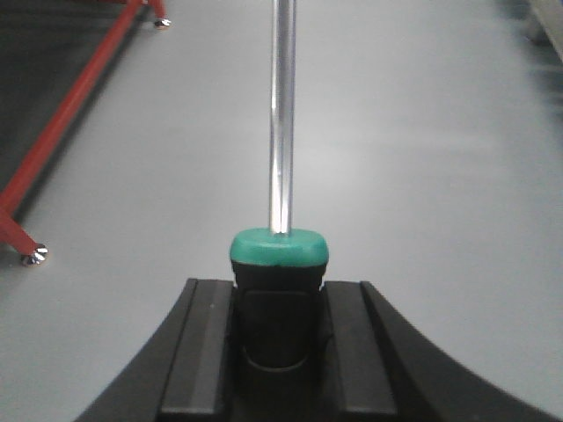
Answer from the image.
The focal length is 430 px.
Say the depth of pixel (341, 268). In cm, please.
Close to 133 centimetres.
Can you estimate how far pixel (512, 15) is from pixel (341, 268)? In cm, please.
It comes to 174 centimetres.
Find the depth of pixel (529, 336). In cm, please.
120 centimetres, roughly.
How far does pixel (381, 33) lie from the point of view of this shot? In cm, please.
Somewhere near 212 centimetres.
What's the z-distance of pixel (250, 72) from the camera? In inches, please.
77 inches or so.
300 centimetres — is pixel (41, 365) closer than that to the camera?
yes
